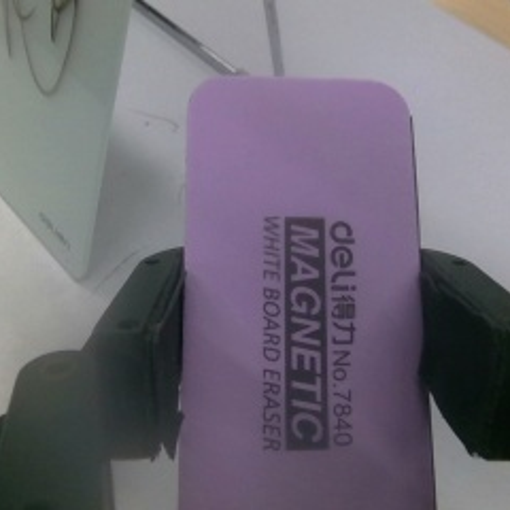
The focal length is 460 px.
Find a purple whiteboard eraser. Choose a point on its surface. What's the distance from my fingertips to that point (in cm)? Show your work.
Where the fingertips would meet: at (295, 281), depth ≈ 11.2 cm
Purple whiteboard eraser: at (307, 428), depth ≈ 7.9 cm
Ahead = object depth - fingertip depth = 7.9 - 11.2 = -3.3 cm
Right of the fingertips ≈ -0.1 cm
Down from the fingertips ≈ 2.3 cm
Total distance = √(ahead² + right² + down²) = √((-3.3)² + (-0.1)² + 2.3²) = 4.0 cm
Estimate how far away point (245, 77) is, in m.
0.088
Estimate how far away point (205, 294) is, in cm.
8.2
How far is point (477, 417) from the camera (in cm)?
7.0
